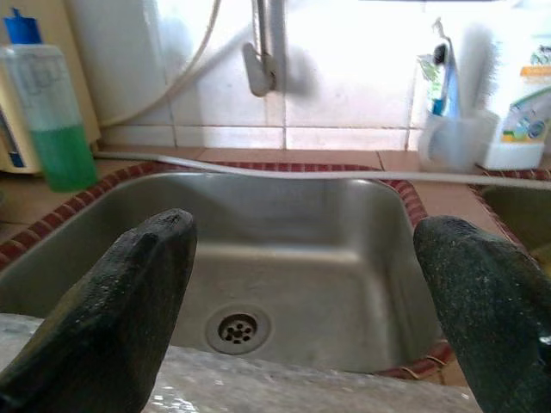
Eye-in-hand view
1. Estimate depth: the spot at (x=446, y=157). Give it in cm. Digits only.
43.2
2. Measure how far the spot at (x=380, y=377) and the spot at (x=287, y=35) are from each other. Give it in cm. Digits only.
45.6
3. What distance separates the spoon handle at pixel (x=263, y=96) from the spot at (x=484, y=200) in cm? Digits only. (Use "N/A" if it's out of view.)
N/A
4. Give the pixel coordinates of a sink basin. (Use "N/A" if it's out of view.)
(x=344, y=258)
